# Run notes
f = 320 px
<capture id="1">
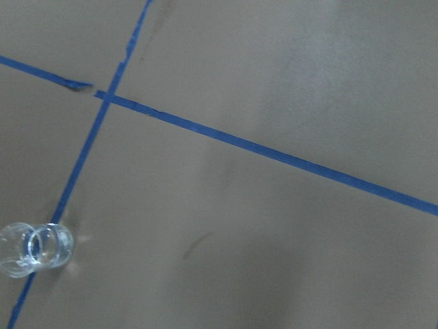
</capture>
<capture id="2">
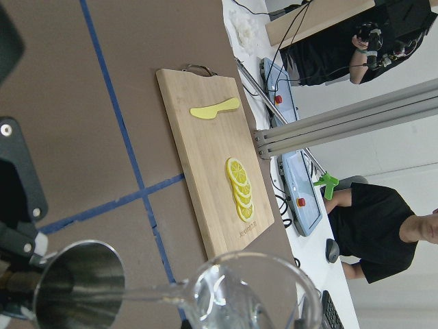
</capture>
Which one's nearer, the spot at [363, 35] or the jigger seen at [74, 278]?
jigger seen at [74, 278]

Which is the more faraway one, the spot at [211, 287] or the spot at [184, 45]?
spot at [184, 45]

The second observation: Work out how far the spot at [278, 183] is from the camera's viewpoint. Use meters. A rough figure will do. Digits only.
1.04

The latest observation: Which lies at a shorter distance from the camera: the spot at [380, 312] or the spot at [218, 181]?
spot at [218, 181]

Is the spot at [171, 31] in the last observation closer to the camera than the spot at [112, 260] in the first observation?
no

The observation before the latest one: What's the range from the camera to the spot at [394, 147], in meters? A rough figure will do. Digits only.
0.33

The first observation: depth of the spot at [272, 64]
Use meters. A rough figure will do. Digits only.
0.36

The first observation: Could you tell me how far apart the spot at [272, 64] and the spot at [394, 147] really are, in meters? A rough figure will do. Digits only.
0.16

